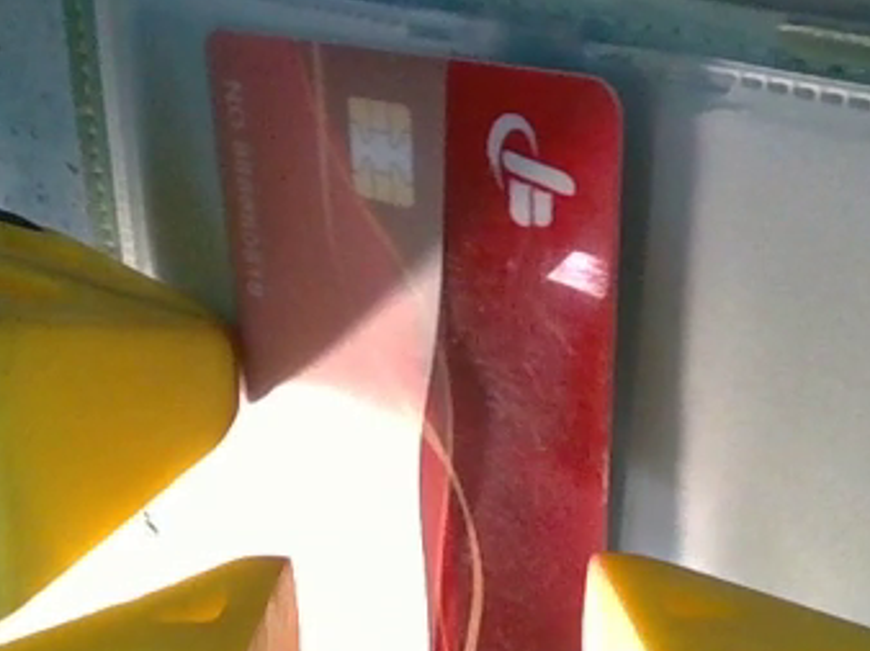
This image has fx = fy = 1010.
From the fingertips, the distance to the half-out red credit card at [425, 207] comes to 4 cm.
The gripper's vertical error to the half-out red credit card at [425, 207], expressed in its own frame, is 3 cm up.
